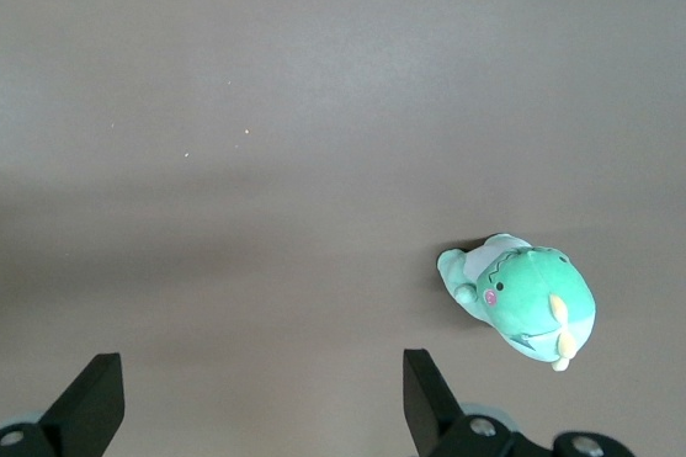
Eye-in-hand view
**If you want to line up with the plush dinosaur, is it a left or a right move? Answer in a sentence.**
From the hand's current position, the plush dinosaur is to the right.

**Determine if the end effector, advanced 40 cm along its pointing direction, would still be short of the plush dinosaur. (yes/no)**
No.

